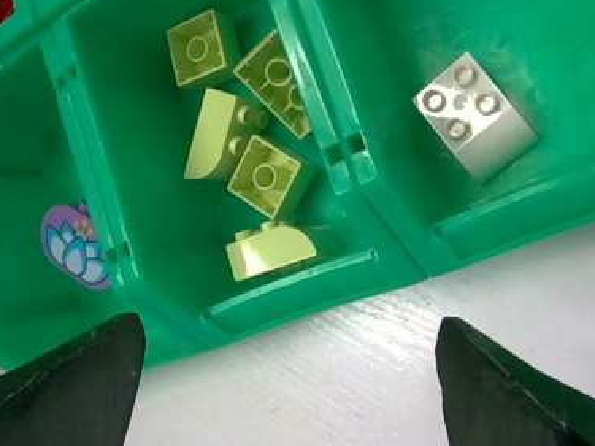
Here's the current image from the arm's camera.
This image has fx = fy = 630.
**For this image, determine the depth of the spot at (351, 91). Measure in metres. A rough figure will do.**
Around 0.23 m.

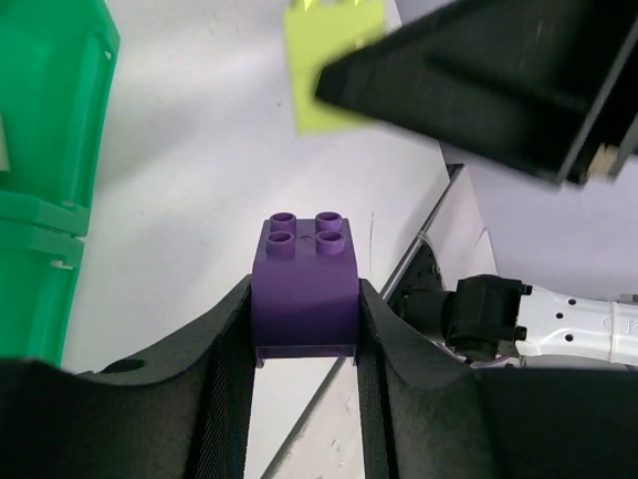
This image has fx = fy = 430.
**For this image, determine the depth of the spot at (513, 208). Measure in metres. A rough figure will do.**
Around 0.71 m.

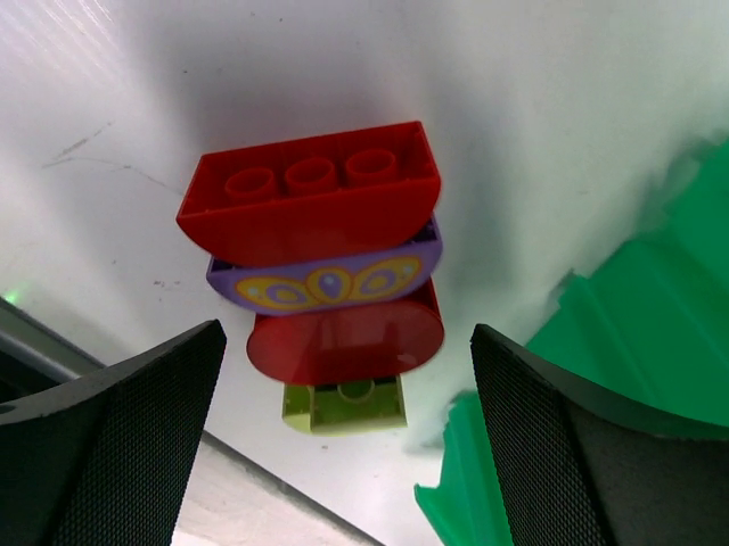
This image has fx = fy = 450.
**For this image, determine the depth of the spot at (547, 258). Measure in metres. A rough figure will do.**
Around 0.16 m.

